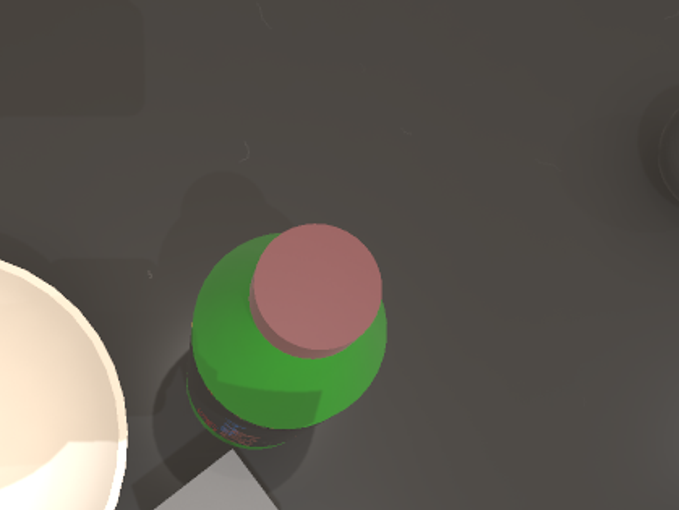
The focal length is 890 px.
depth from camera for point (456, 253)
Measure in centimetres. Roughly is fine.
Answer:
Roughly 38 cm.
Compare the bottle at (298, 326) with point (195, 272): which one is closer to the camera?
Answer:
The nearer one is the bottle at (298, 326).
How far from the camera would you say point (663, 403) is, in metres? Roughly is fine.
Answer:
Roughly 0.38 m.
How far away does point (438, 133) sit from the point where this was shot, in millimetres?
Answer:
About 397 mm from the camera.
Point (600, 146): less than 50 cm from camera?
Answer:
yep
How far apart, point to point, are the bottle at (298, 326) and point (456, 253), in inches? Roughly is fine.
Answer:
They're about 8 in apart.
